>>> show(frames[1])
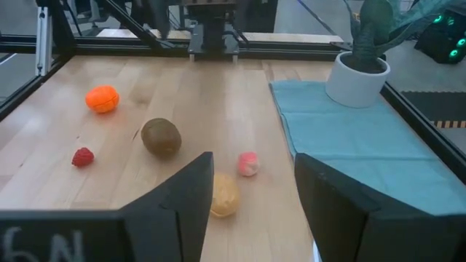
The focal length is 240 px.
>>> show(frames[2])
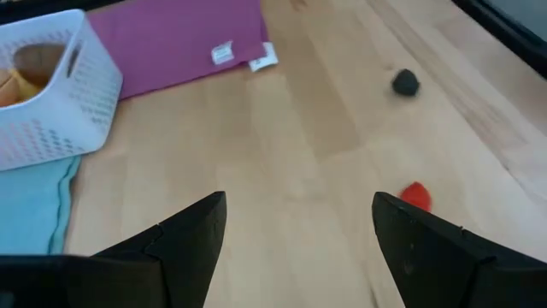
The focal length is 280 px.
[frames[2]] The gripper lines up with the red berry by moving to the right.
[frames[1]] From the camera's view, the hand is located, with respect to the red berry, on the right.
